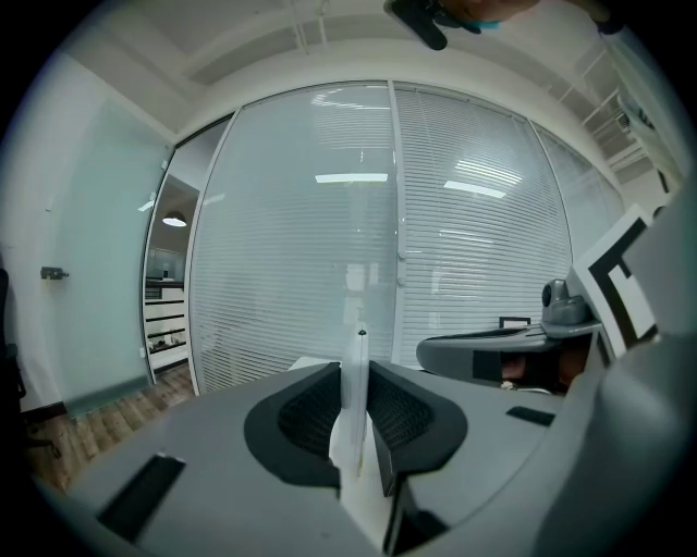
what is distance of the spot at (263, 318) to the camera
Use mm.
I'd say 654 mm.
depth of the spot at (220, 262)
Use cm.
Close to 67.7 cm.
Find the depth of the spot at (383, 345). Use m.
0.610 m from the camera.
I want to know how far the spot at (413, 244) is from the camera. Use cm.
Estimated at 60.5 cm.
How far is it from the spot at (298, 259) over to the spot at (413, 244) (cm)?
About 45.7 cm apart.
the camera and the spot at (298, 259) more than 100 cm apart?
no
